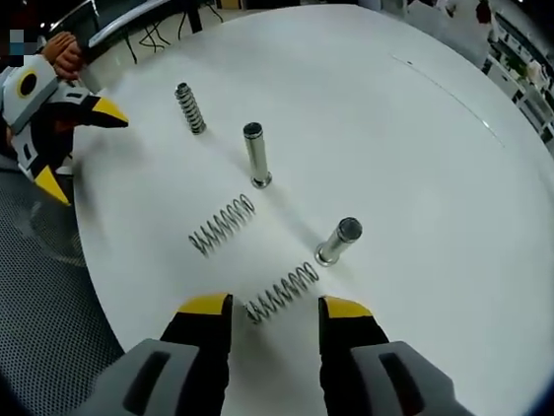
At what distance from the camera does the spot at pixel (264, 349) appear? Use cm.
11.6 cm.
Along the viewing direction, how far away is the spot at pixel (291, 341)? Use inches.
4.6 in.
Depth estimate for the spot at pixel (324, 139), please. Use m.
0.187 m.
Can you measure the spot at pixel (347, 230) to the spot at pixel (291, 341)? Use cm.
8.6 cm.
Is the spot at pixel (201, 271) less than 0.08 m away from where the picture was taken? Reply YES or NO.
NO.
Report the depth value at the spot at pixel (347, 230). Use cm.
9.0 cm.
